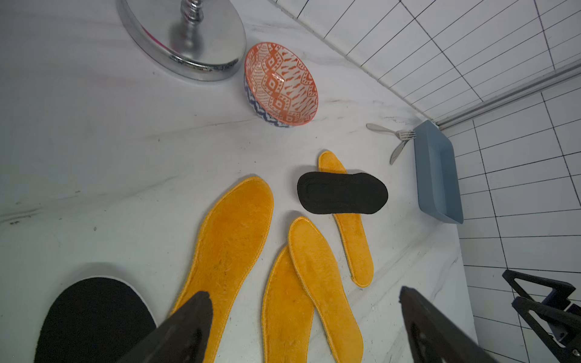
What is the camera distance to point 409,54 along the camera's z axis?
1.717 ft

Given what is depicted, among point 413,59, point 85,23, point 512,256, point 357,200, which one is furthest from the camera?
point 512,256

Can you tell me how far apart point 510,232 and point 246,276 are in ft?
2.503

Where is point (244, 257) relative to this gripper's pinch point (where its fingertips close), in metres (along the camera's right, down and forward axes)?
(-0.068, 0.037, 0.156)

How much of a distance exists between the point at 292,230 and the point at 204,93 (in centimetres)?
21.0

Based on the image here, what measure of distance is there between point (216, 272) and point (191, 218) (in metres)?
0.063

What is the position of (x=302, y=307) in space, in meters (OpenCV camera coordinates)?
(0.003, 0.160, 0.278)

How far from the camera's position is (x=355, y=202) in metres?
0.384

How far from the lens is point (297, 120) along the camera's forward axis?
31.1 centimetres

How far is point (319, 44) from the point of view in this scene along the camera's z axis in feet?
1.458

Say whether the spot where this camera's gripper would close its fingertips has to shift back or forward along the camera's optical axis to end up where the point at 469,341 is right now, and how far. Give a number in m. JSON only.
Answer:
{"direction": "back", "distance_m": 0.032}

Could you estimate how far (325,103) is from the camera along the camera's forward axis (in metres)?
0.414

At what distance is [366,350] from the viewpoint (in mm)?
348

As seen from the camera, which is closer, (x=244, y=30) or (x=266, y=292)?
(x=266, y=292)

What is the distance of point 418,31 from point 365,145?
0.274 meters

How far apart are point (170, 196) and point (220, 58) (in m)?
0.181

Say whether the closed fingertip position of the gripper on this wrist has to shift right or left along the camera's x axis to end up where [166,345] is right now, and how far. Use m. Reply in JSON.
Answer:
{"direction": "left", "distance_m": 0.043}

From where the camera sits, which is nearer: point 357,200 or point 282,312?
point 282,312

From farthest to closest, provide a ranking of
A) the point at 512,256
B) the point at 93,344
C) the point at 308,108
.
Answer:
the point at 512,256 > the point at 308,108 > the point at 93,344

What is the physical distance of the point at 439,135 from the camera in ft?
2.148

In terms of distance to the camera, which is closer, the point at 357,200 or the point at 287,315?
the point at 287,315

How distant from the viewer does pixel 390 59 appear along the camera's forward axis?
1.748 ft

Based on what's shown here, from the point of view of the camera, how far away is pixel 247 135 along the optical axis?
0.972 feet

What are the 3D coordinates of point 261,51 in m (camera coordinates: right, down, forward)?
(-0.054, -0.172, 0.287)

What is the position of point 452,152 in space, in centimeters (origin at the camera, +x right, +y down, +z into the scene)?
(50.0, -9.4, 66.9)

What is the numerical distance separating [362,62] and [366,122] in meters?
0.169

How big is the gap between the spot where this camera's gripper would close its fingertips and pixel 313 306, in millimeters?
227
